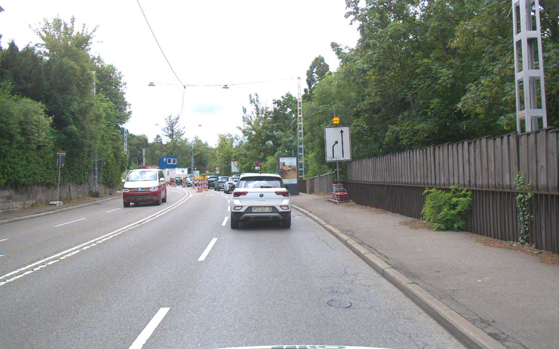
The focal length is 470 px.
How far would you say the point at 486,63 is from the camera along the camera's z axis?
1281 cm

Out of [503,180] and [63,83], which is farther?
[63,83]

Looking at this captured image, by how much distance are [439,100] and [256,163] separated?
4060 cm

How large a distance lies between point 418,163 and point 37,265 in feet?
33.2

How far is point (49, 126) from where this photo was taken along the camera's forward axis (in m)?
27.2

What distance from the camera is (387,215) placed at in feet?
48.5

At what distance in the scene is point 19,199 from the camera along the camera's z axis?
22.9 metres

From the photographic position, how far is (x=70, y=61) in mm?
29190

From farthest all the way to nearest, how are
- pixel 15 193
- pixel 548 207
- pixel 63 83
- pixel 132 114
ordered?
1. pixel 132 114
2. pixel 63 83
3. pixel 15 193
4. pixel 548 207

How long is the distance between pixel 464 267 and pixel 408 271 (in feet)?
2.54

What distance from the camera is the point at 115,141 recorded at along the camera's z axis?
145ft

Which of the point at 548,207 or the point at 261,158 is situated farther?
the point at 261,158

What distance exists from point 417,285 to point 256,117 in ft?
222

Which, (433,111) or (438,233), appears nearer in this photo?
(438,233)

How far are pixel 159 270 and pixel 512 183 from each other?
653 centimetres

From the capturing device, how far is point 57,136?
1073 inches

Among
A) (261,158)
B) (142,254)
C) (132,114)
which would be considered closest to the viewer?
(142,254)

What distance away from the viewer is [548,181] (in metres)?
7.74

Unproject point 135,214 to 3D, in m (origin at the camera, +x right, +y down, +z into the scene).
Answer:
(-5.99, 1.65, 18.95)

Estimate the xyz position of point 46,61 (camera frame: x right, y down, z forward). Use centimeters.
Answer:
(-1346, -597, 2661)

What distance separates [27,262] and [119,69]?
39.7 meters

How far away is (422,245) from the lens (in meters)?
8.80

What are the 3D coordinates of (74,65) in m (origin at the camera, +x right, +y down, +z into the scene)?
(-13.00, -6.31, 29.19)
